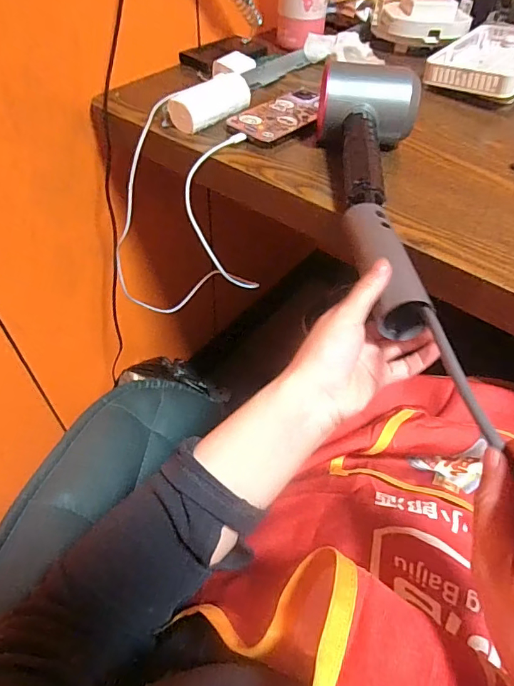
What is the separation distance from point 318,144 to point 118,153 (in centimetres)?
24.8

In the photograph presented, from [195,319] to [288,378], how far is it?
2.454 ft

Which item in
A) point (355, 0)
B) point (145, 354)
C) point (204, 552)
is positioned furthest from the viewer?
point (145, 354)

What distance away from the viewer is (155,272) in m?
0.776

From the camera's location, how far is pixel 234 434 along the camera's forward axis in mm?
282

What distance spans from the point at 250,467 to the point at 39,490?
21.9cm

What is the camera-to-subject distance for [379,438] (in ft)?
1.224

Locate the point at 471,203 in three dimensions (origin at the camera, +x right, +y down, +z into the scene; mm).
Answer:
(208, -135, 433)

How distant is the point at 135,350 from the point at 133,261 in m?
0.231

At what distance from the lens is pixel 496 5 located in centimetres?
67.9

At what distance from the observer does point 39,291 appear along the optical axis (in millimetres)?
622

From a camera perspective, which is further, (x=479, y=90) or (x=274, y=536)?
(x=479, y=90)

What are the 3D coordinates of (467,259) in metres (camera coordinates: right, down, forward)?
(0.181, -0.072, 0.383)

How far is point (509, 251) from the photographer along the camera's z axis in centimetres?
39.1

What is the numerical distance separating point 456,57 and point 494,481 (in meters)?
0.654

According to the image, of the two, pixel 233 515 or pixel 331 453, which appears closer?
pixel 233 515

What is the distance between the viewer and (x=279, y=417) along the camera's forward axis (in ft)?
0.926

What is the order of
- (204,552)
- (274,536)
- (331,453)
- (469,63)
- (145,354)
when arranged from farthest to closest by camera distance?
(145,354), (469,63), (331,453), (274,536), (204,552)

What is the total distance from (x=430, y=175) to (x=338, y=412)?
312mm

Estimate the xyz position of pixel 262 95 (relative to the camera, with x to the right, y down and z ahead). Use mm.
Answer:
(7, -307, 554)

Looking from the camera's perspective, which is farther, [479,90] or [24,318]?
[24,318]

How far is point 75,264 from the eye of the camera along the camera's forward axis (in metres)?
0.651

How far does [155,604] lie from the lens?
27.1 cm
